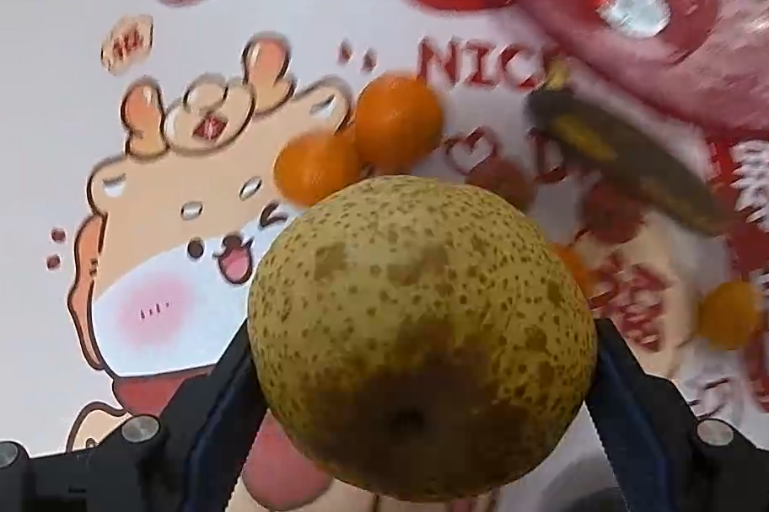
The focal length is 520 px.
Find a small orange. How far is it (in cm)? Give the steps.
Location: (398, 115)
Edges: (355, 123), (443, 123)
Span in the image = 443 - 355 = 88 px
Physical span: about 3.9 cm
Distance = focal length * physical span / span in the image = 520 * 3.9 / 88 = 23.0 cm
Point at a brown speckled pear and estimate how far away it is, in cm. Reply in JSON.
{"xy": [426, 347], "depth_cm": 8.0}
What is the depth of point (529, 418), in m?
0.085
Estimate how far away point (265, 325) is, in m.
0.089
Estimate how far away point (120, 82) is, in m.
0.257
